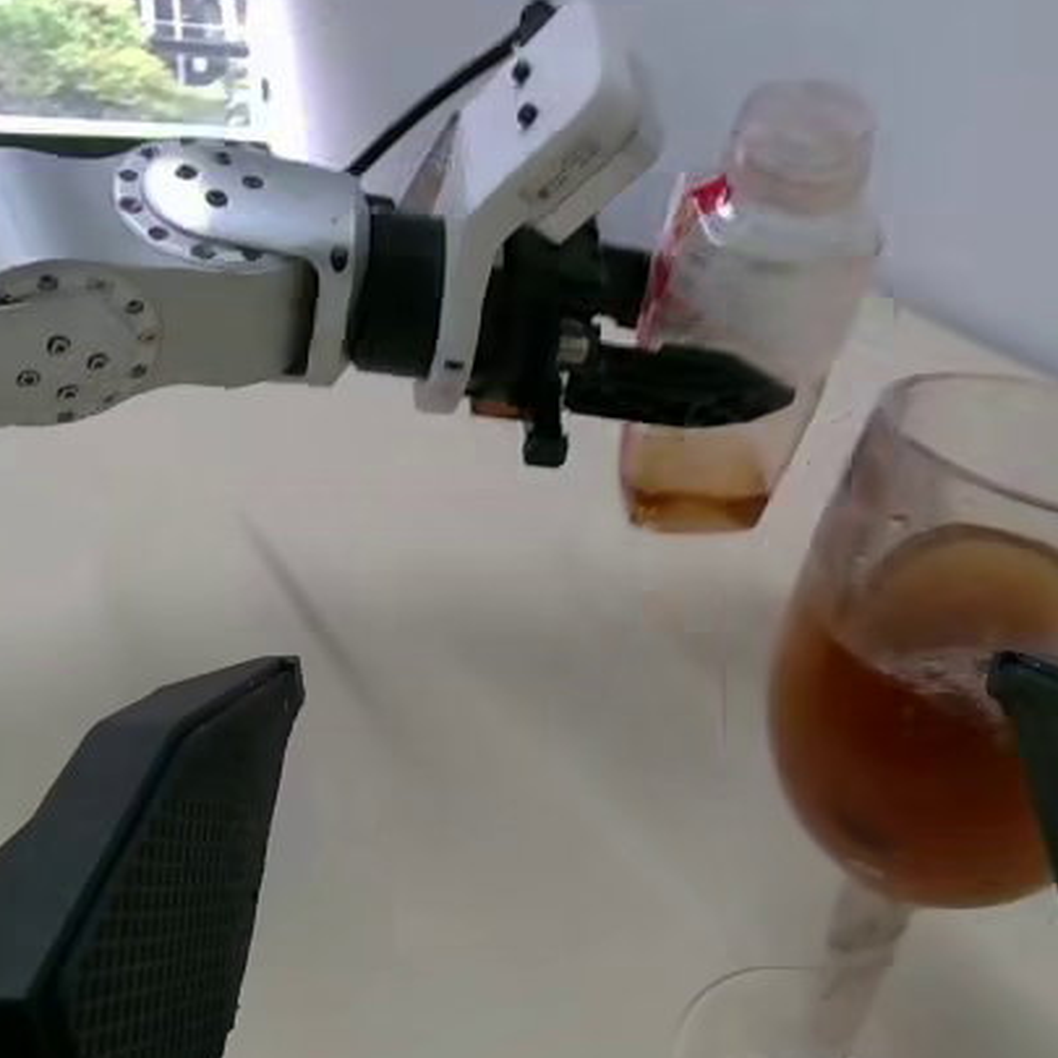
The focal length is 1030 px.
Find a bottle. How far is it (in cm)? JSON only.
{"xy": [771, 244], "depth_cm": 28.8}
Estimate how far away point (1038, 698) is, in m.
0.10
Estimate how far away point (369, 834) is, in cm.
32.5
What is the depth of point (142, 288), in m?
0.26
